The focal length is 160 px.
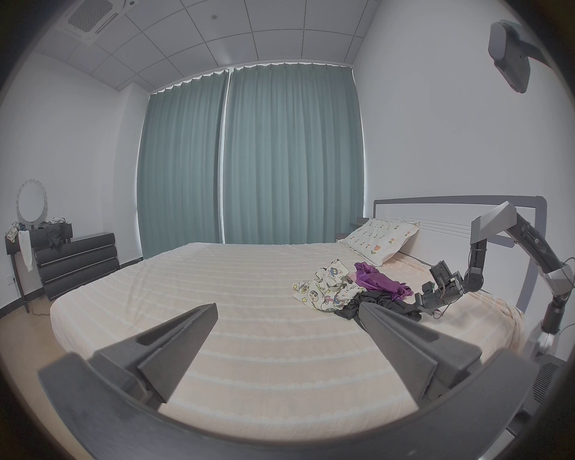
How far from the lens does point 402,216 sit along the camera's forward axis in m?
1.050

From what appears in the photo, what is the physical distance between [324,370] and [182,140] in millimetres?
2661

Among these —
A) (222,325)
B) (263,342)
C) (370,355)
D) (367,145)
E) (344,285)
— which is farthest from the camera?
(367,145)

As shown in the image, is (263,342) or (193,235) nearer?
(263,342)

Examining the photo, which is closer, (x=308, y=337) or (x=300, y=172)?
(x=308, y=337)

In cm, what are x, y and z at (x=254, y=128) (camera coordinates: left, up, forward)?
(41.3, 127.8, 171.8)

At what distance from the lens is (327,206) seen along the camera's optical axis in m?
1.867

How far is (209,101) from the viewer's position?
1.657 m

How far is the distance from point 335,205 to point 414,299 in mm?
1492

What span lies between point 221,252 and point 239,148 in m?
1.295

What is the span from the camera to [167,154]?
177.0cm

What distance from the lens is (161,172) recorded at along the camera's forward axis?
71.17 inches

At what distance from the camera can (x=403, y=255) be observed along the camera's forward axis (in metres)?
1.000

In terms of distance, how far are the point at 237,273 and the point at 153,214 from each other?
2083 millimetres

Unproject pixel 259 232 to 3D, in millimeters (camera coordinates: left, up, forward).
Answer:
(336, -38, 1906)

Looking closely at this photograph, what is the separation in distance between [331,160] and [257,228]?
1.246 meters

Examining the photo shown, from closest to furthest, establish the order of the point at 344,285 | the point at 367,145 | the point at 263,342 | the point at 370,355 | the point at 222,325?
the point at 370,355 < the point at 263,342 < the point at 222,325 < the point at 344,285 < the point at 367,145

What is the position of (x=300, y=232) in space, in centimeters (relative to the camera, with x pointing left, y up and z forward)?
(-16.5, -3.7, 189.4)

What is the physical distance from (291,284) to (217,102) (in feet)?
7.957

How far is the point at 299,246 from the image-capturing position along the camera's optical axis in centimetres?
148.7

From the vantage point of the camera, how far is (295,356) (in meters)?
0.329

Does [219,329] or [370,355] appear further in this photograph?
[219,329]

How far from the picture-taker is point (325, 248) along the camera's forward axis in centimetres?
139.4
